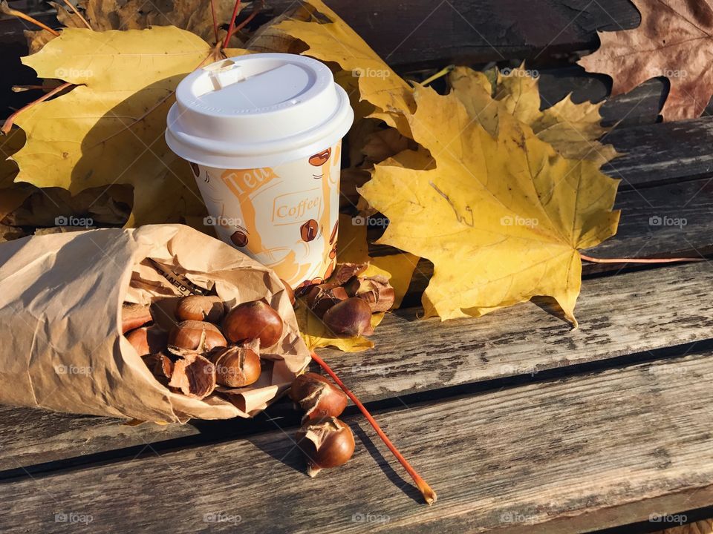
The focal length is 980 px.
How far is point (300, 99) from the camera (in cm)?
43.9
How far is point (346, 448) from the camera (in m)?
0.42
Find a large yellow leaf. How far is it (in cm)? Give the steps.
Pixel: (492, 211)
Opposite edges: (380, 164), (578, 257)
Apparent span = √((578 − 380)² + (257 − 164)²) = 219 px
Real span ≈ 10.8 cm
Distance from the camera = focal length × real span / apparent span = 980 × 10.8 / 219 = 48.3 cm
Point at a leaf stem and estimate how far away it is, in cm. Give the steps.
Pixel: (381, 433)
Opposite edges: (313, 351), (434, 501)
Apparent span = √((434 − 313)² + (501 − 351)²) = 193 px
Real span ≈ 8.1 cm
Distance from the camera = focal length × real span / apparent span = 980 × 8.1 / 193 = 41.1 cm
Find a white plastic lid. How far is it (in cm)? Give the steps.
Pixel: (258, 111)
Opposite edges: (167, 122), (348, 99)
Apparent span = √((348 − 167)² + (122 − 99)²) = 182 px
Real span ≈ 8.2 cm
Distance from the camera = focal length × real span / apparent span = 980 × 8.2 / 182 = 44.2 cm
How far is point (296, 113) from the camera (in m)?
0.44
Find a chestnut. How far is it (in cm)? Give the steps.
Pixel: (325, 443)
Opposite edges: (304, 454), (350, 432)
Apparent span = √((350 − 304)² + (454 − 432)²) = 51 px
Real span ≈ 2.2 cm
Distance from the camera = focal length × real span / apparent span = 980 × 2.2 / 51 = 42.3 cm
